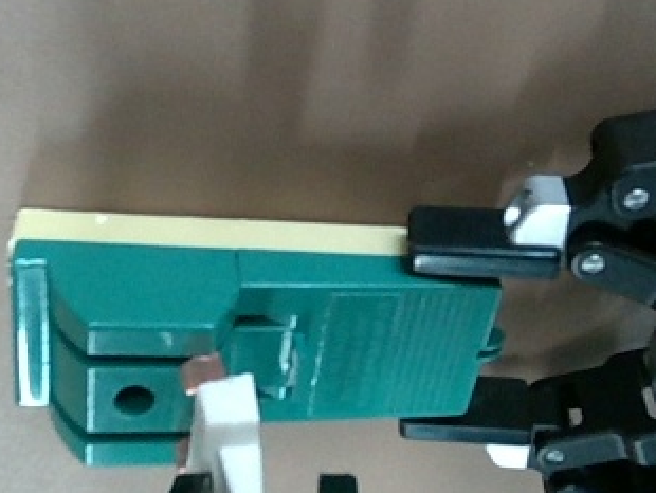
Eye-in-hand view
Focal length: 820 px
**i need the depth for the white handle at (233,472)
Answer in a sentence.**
The camera is separated from the white handle at (233,472) by 153 mm.

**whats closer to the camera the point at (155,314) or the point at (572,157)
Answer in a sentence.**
For the point at (155,314) versus the point at (572,157), closer to the camera is the point at (155,314).

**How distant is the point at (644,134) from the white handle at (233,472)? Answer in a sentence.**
The distance separating the white handle at (233,472) and the point at (644,134) is roughly 118 mm.

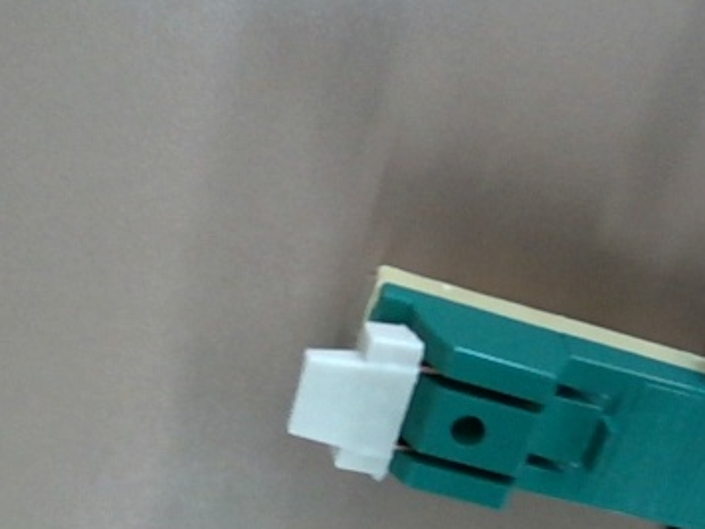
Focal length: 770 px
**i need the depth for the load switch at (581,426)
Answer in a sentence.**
The camera is separated from the load switch at (581,426) by 200 mm.

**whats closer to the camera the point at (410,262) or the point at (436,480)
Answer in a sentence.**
For the point at (410,262) versus the point at (436,480), closer to the camera is the point at (436,480).

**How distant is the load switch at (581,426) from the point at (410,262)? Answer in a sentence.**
The distance separating the point at (410,262) and the load switch at (581,426) is roughly 66 mm.

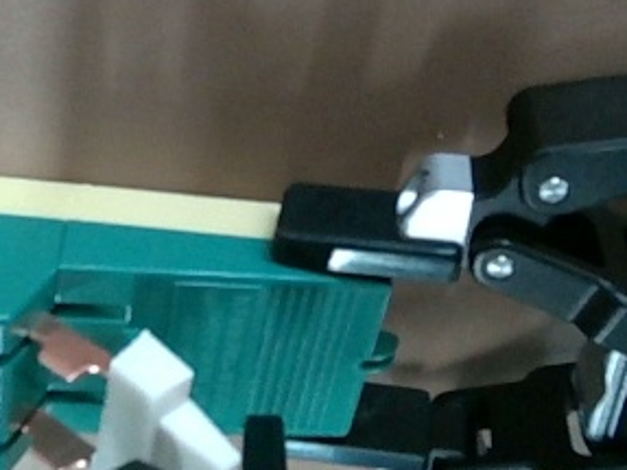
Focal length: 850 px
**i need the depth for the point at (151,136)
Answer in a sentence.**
The camera is separated from the point at (151,136) by 178 mm.

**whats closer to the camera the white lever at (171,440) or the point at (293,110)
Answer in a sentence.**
For the white lever at (171,440) versus the point at (293,110), closer to the camera is the white lever at (171,440).

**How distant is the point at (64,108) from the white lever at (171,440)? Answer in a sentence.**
The distance separating the white lever at (171,440) and the point at (64,108) is roughly 73 mm.

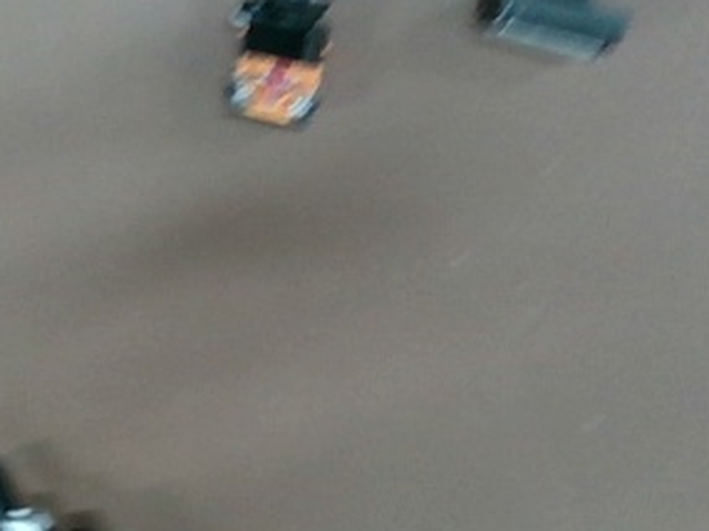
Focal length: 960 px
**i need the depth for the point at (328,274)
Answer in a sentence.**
The camera is separated from the point at (328,274) by 438 mm.

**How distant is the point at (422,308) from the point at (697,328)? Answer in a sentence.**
The distance separating the point at (697,328) and the point at (422,308) is roughly 123 mm.

